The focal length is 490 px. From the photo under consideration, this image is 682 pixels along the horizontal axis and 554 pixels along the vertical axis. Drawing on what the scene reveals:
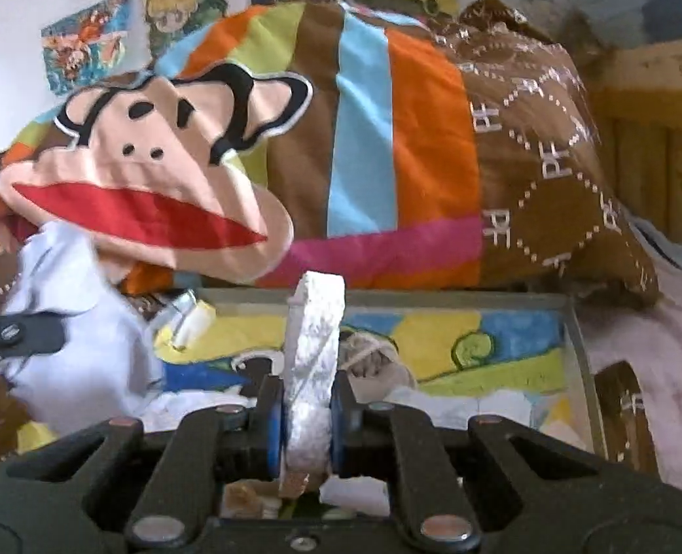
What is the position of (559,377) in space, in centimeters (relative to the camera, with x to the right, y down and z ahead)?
(19.3, 8.7, 39.0)

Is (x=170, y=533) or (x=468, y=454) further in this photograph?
(x=468, y=454)

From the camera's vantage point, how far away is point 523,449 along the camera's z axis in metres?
0.082

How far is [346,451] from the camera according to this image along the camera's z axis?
0.094 meters

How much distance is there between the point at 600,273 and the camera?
475 mm

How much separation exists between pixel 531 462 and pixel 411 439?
0.91 inches

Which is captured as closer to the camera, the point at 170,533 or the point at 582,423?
the point at 170,533

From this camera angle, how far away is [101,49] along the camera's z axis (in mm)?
1504

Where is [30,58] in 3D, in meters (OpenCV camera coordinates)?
(-1.256, -0.907, 1.544)

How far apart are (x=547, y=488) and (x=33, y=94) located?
2.135 metres

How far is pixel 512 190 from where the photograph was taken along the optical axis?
494 mm

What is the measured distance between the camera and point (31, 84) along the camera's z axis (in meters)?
1.578

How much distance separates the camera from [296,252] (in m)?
0.520

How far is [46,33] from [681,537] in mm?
2152

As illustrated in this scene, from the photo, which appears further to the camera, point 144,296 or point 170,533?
point 144,296

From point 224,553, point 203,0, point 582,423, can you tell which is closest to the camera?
point 224,553

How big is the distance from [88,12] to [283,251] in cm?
162.6

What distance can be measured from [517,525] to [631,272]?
510 millimetres

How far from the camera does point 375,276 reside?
0.519 metres

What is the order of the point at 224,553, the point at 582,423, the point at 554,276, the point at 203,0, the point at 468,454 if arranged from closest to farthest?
the point at 224,553
the point at 468,454
the point at 582,423
the point at 554,276
the point at 203,0

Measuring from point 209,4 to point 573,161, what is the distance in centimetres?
140.7

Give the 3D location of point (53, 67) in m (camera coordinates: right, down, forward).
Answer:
(-1.123, -0.838, 1.546)

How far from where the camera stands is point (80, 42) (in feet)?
4.935
